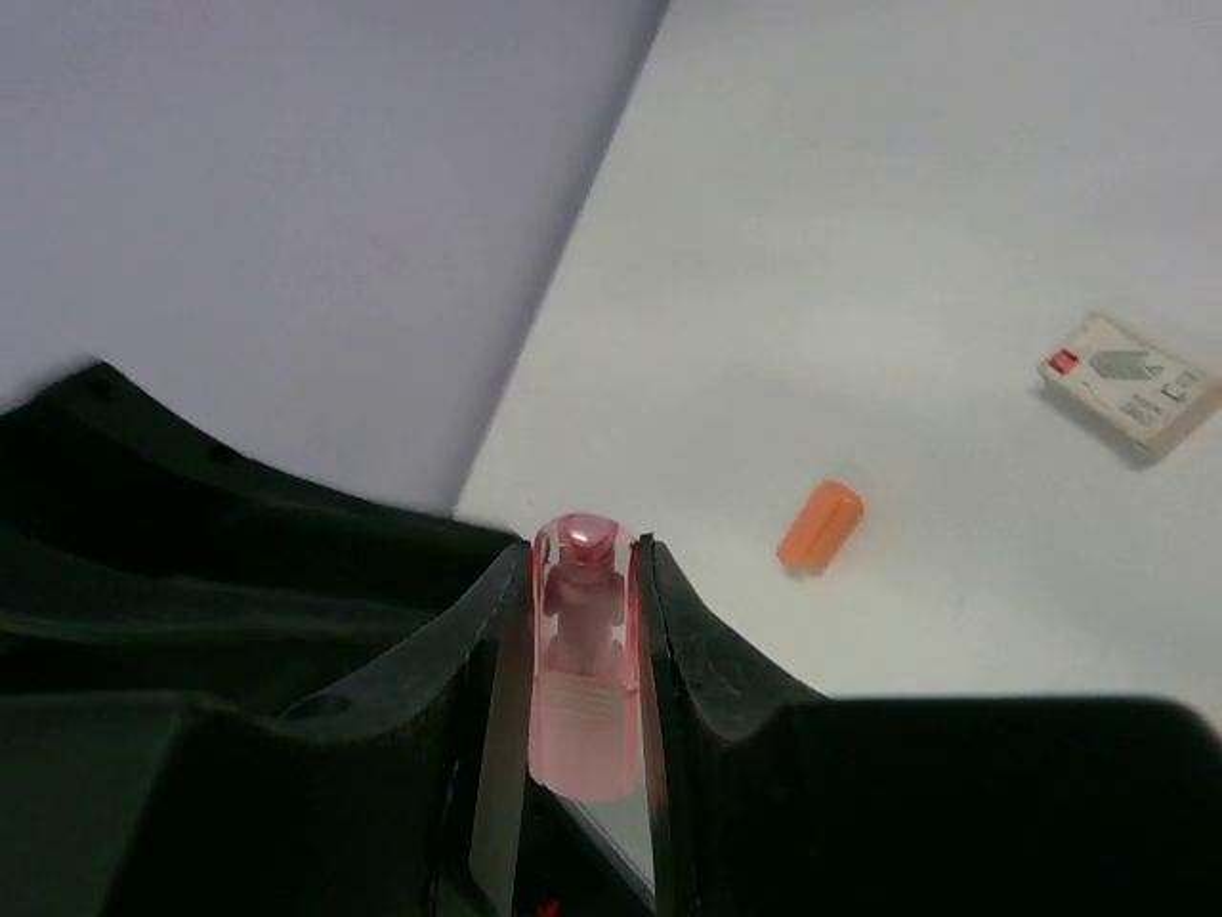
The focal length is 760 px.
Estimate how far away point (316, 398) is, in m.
0.588
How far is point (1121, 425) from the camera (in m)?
0.262
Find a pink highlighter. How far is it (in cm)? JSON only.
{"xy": [583, 574], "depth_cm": 14.9}
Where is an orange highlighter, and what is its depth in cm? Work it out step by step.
Location: (833, 511)
Edge pixels: (795, 568), (849, 487)
Apparent size = √((849 − 795)² + (568 − 487)²) = 97 px
Real size ≈ 4.4 cm
Distance from the camera = focal length × real size / apparent size = 760 × 4.4 / 97 = 34.5 cm
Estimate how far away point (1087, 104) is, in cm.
32.4
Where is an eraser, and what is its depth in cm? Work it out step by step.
Location: (1142, 390)
Edge pixels: (1105, 420), (1158, 346)
Apparent size = √((1158 − 1105)² + (420 − 346)²) = 91 px
Real size ≈ 3.1 cm
Distance from the camera = focal length × real size / apparent size = 760 × 3.1 / 91 = 25.9 cm
